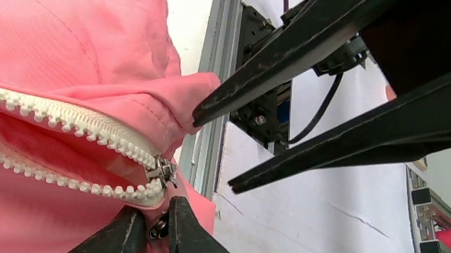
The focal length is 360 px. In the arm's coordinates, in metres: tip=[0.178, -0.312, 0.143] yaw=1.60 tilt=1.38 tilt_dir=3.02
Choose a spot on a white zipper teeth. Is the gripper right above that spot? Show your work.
White zipper teeth: pixel (23, 109)
Where the gripper would land: (159, 204)
Offset right in the image ≈ -0.065 m
Offset up in the image ≈ 0.003 m
Image right, in the arm's axes = (cos(yaw), sin(yaw)) = (cos(1.60), sin(1.60)) = (-0.029, 1.000)
Image up, in the arm's axes = (-sin(yaw), cos(yaw)) = (-1.000, -0.029)
Move = offset right * image right + offset up * image up = -0.065 * (-0.029, 1.000) + 0.003 * (-1.000, -0.029) = (-0.001, -0.065) m
Goal = tip + move = (0.178, -0.312) + (-0.001, -0.065) = (0.177, -0.377) m
Distance to move = sqrt((-0.001)^2 + (-0.065)^2) = 0.065 m
Lined up (within 0.02 m)? 0.065 >= 0.02, so no
